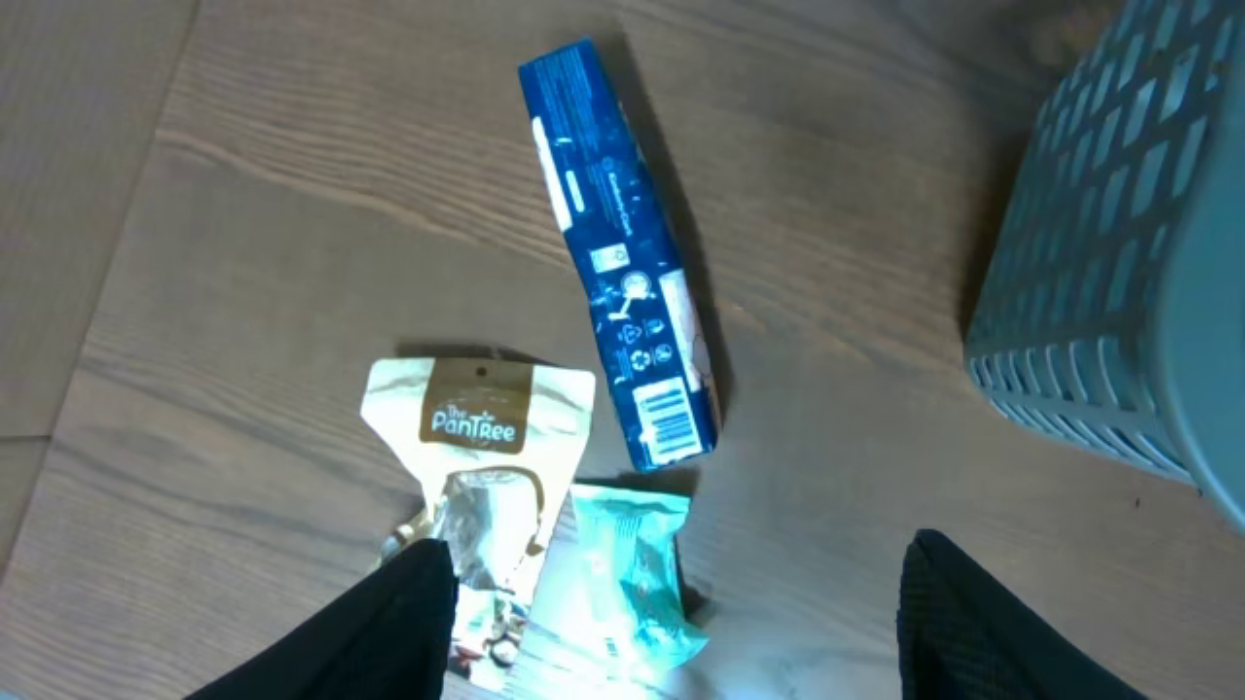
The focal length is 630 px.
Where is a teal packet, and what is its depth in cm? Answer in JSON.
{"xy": [629, 522], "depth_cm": 40.5}
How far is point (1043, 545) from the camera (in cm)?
40.9
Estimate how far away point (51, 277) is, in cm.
48.2
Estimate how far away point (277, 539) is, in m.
0.477
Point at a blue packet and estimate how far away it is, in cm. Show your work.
Location: (604, 195)
Edge pixels: (558, 50), (687, 458)
Apparent size = √((687 − 558)² + (458 − 50)²) = 428 px
Real size ≈ 26.3 cm
Depth = focal length × real size / apparent size = 630 × 26.3 / 428 = 38.7 cm
